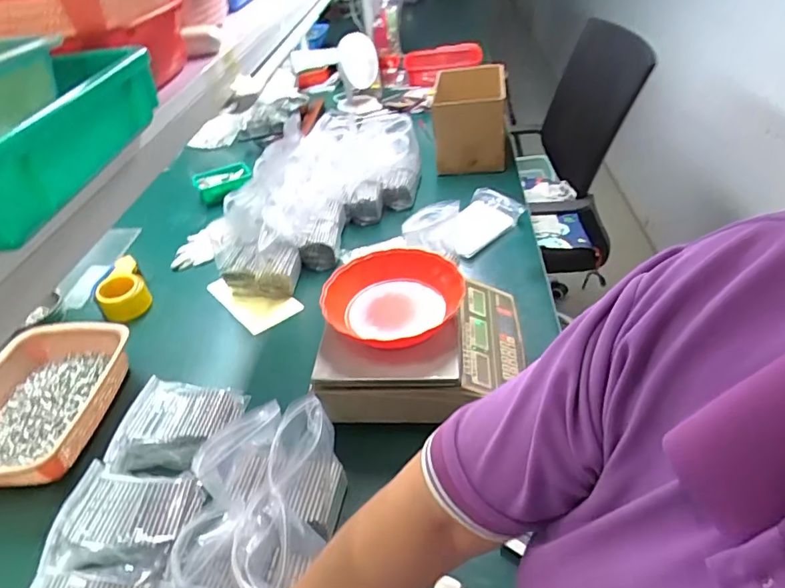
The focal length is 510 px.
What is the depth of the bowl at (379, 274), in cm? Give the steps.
Endpoints: (319, 298), (463, 298)
Actual size ≈ 22.1 cm
Size in the image = 463 − 319 = 144 px
Depth = focal length × actual size ÷ size in the image = 510 × 22.1 ÷ 144 = 78.3 cm
